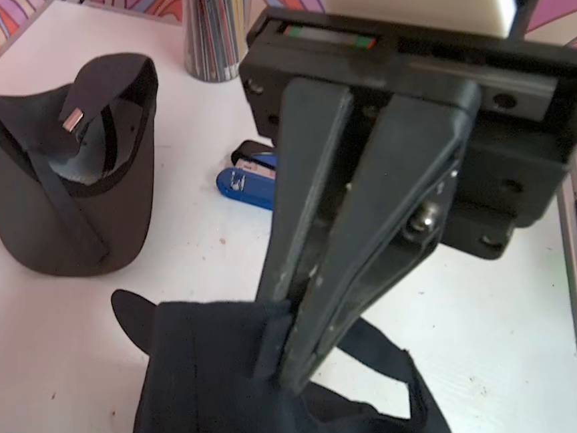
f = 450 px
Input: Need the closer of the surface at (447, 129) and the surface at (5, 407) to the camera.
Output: surface at (447, 129)
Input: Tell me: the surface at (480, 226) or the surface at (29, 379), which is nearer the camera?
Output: surface at (480, 226)
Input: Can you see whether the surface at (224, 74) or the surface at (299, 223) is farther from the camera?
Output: surface at (224, 74)
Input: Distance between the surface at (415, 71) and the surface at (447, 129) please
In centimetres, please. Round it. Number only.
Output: 2
